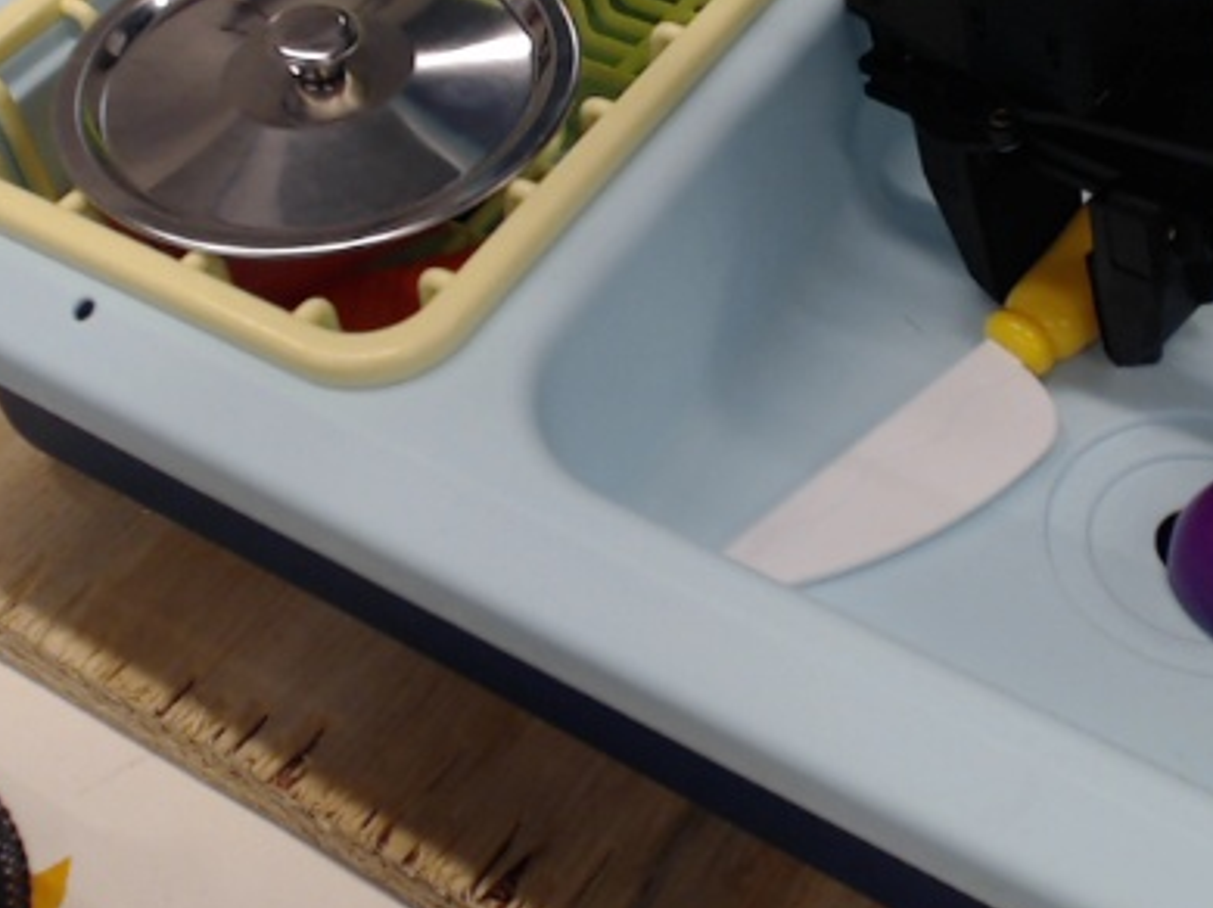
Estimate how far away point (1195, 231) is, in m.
0.342
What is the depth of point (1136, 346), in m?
0.366
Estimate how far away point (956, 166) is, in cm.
36.8
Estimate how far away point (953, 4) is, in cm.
36.3
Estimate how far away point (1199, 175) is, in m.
0.337
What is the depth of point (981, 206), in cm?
37.6
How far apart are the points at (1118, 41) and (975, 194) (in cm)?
5.3
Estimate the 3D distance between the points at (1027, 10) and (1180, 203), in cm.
4.6
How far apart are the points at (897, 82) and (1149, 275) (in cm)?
6.8
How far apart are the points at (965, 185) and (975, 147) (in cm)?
0.8
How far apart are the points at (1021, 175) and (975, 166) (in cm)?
1.8
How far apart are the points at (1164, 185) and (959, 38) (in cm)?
4.8
